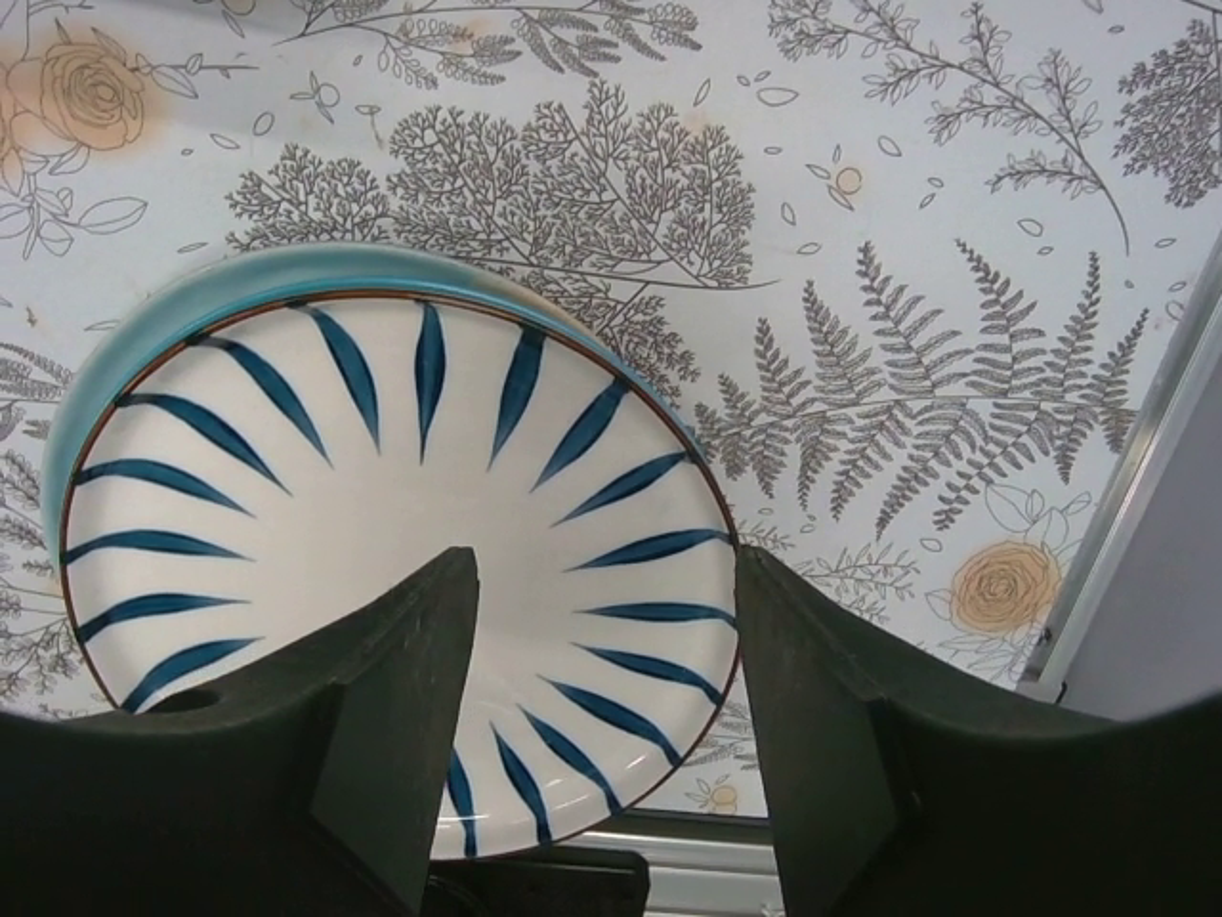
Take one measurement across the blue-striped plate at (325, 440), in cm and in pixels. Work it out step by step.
Real size ≈ 19.6 cm
Edge pixels: (110, 407), (721, 698)
Apparent size = √((721 − 110)² + (698 − 407)²) = 677 px
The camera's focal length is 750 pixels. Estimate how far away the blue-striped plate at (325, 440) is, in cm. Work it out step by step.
Distance = focal length × real size / apparent size = 750 × 19.6 / 677 = 21.7 cm
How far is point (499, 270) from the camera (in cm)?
22.4
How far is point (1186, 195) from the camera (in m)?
0.223
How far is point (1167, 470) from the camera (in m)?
0.265
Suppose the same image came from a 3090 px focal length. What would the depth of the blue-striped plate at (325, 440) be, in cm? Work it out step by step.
Distance = focal length × real size / apparent size = 3090 × 19.6 / 677 = 89.5 cm
